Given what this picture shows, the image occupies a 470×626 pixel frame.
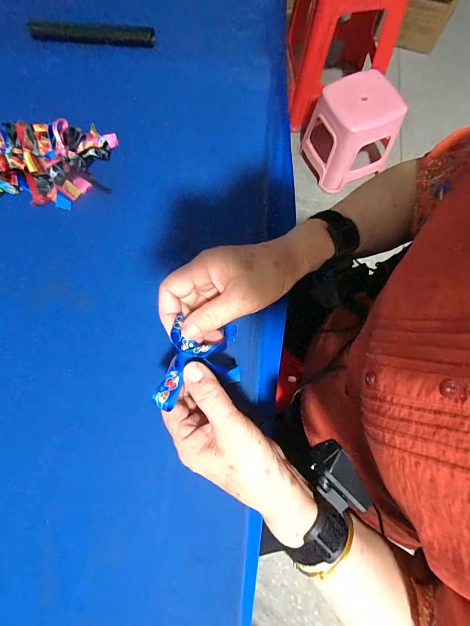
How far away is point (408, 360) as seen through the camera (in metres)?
0.231

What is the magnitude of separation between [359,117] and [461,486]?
1188mm

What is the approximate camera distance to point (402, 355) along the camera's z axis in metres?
0.236

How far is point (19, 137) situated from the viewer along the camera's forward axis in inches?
17.15

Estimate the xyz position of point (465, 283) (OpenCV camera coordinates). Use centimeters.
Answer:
(16.1, -2.0, 20.7)

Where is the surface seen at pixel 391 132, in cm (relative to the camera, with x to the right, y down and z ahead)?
(56.8, -65.6, 107.0)

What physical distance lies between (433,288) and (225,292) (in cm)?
16.2

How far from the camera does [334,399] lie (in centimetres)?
38.3

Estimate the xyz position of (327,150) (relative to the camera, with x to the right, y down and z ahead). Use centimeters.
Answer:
(35.5, -62.4, 112.9)

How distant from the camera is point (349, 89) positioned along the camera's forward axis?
3.379ft

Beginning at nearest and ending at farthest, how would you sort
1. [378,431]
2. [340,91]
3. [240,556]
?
1. [378,431]
2. [240,556]
3. [340,91]

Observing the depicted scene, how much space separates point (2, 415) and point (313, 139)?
50.51 inches

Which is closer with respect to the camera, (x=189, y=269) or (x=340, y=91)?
(x=189, y=269)

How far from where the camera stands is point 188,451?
24.3 cm

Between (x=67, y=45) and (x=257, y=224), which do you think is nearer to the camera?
(x=67, y=45)

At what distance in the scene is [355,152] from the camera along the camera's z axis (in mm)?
1106

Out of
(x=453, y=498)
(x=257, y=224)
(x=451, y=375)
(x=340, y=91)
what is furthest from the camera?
(x=340, y=91)

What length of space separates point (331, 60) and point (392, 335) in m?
1.725

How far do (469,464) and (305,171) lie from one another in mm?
1273

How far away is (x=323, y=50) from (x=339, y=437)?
1.359m

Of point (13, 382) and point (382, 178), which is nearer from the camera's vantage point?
point (382, 178)

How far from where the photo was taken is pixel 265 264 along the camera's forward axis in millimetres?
254

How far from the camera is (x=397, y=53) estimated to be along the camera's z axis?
4.811 ft
